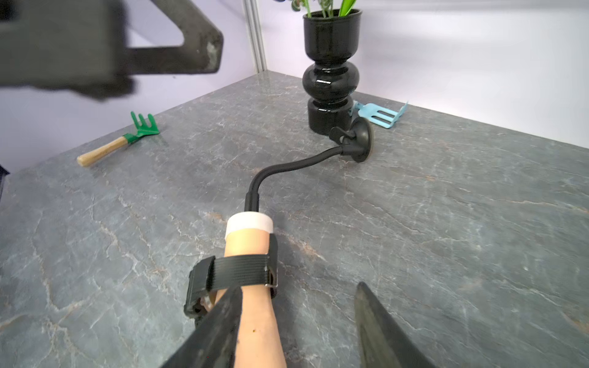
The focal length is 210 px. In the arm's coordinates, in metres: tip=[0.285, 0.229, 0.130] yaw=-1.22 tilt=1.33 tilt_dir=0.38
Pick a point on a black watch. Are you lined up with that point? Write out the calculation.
Black watch: at (244, 270)
Where the gripper would land if lowered vertically: (312, 361)
Gap right in the picture ≈ -0.048 m
Gap up in the picture ≈ 0.042 m
Picture right, in the arm's axes = (cos(yaw), sin(yaw)) = (cos(-1.22), sin(-1.22)) = (0.344, -0.939)
Picture up, in the arm's axes = (-sin(yaw), cos(yaw)) = (0.939, 0.344)
Move = gap right · picture right + gap up · picture up = -0.048 · (0.344, -0.939) + 0.042 · (0.939, 0.344) = (0.023, 0.060) m
New position = tip + move = (0.285, 0.229) + (0.023, 0.060) = (0.308, 0.289) m
Length of the move = √(0.023² + 0.060²) = 0.064 m
Lined up (within 0.02 m)? 0.064 ≥ 0.02, so no
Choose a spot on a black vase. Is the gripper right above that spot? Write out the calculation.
Black vase: at (330, 78)
Where the gripper would land if lowered vertically: (312, 361)
Gap right in the picture ≈ 0.053 m
Gap up in the picture ≈ 0.338 m
Picture right, in the arm's axes = (cos(yaw), sin(yaw)) = (cos(-1.22), sin(-1.22)) = (0.344, -0.939)
Picture up, in the arm's axes = (-sin(yaw), cos(yaw)) = (0.939, 0.344)
Move = gap right · picture right + gap up · picture up = 0.053 · (0.344, -0.939) + 0.338 · (0.939, 0.344) = (0.336, 0.067) m
New position = tip + move = (0.285, 0.229) + (0.336, 0.067) = (0.621, 0.296) m
Length of the move = √(0.336² + 0.067²) = 0.343 m
Lined up (within 0.02 m)? 0.343 ≥ 0.02, so no
